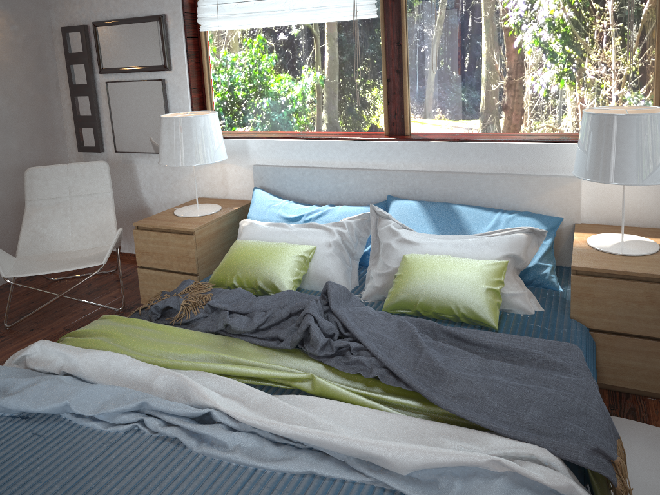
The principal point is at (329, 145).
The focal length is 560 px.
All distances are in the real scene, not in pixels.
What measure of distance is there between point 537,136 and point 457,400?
172cm

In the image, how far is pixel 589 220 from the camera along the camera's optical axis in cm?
277

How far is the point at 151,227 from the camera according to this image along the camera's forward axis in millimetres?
3137

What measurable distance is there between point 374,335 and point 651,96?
182 cm

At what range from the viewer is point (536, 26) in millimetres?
2858

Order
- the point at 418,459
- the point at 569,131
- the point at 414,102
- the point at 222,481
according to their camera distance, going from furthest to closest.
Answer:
the point at 414,102
the point at 569,131
the point at 222,481
the point at 418,459

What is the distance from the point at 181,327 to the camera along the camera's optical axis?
227 cm

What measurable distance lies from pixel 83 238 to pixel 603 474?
3.13 metres

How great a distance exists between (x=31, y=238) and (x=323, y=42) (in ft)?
7.04

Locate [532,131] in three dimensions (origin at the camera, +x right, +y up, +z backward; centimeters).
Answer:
(106, 7, -295)

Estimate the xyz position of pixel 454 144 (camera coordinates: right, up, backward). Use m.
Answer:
(0.66, 0.01, -2.99)

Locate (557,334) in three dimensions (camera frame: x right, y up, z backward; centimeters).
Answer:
(86, -72, -213)

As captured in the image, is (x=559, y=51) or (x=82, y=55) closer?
(x=559, y=51)

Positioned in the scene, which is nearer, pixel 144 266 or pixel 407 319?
pixel 407 319

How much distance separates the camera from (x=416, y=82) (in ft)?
10.4

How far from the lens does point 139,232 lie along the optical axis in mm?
3177

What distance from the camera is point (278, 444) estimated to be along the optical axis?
159cm

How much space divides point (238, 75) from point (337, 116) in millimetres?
738

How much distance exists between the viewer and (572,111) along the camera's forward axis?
2851 mm

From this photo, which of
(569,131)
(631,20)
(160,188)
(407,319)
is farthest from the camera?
(160,188)

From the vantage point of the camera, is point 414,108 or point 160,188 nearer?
point 414,108

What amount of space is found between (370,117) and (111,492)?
2287mm

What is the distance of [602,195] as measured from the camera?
2.73 meters
